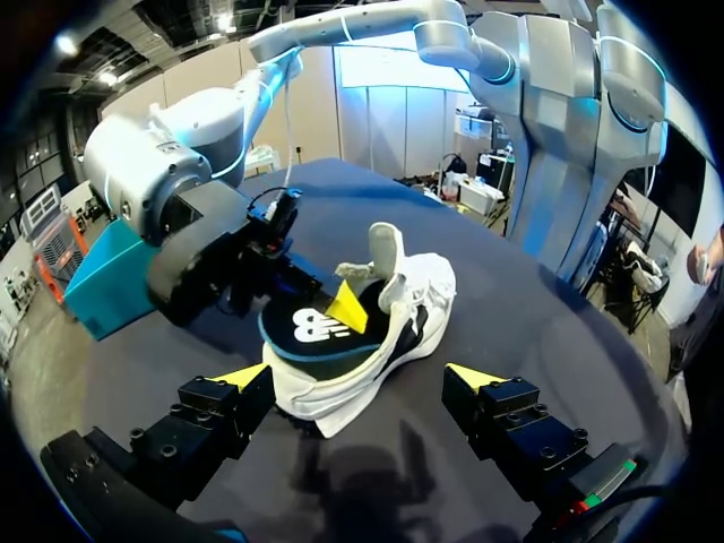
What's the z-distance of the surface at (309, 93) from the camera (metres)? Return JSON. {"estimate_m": 1.609}
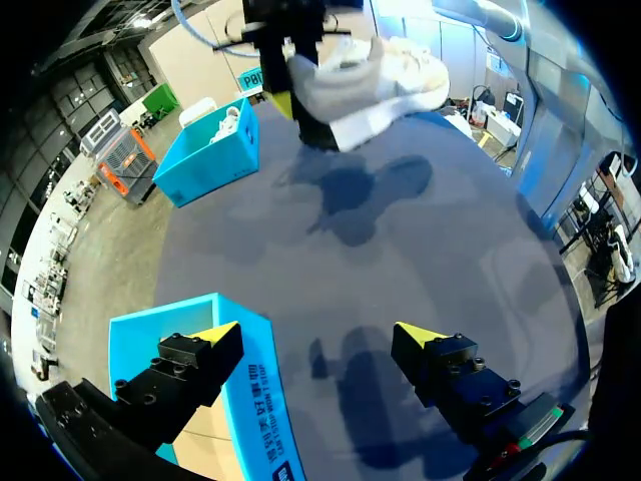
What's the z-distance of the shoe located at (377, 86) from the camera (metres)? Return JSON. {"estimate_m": 0.171}
